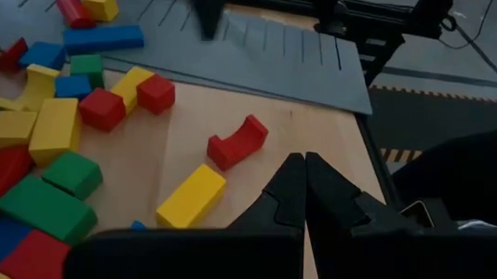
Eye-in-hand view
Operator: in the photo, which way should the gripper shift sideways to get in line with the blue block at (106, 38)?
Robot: left
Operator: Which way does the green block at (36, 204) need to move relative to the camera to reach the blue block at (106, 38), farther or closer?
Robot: farther
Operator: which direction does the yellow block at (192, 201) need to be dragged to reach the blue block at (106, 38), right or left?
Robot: left
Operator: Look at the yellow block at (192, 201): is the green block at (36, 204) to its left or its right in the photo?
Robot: left
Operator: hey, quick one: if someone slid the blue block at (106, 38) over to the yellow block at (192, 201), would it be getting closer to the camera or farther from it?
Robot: closer
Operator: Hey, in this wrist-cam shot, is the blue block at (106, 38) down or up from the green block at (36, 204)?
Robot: up
